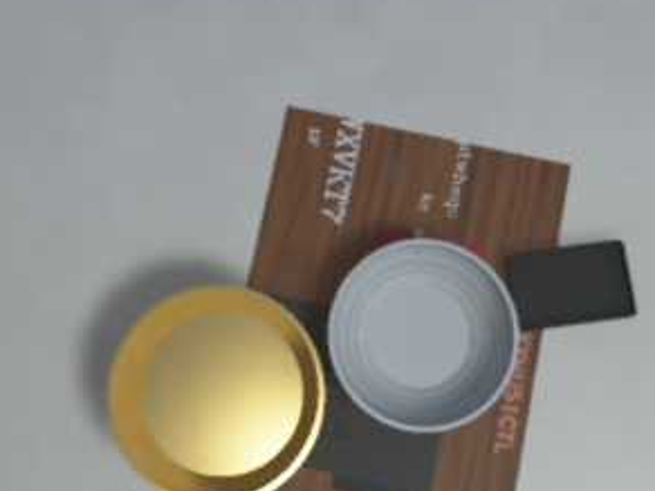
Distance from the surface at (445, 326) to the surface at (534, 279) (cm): 7.7
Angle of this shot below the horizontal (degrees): 83
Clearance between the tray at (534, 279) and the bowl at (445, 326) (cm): 1.6
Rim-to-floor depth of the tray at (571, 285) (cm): 0.8
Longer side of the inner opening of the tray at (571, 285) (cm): 8.7
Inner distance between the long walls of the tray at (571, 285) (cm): 5.5
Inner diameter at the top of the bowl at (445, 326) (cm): 12.9
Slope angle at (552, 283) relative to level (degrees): 0
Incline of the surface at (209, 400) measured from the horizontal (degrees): 0
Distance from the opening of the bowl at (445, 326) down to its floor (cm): 3.8
